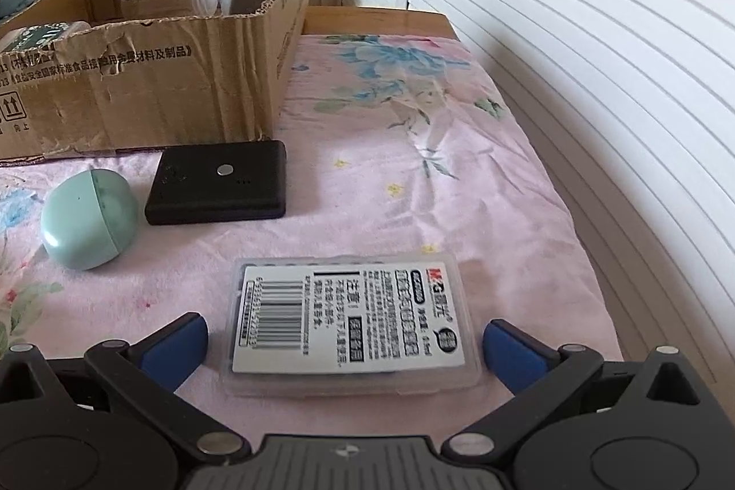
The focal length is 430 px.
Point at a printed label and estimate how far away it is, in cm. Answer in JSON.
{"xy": [321, 318], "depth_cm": 15.1}
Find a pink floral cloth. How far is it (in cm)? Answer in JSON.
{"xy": [410, 155], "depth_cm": 22.3}
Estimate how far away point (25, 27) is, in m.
0.243
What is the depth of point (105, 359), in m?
0.077
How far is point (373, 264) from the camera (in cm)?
16.8
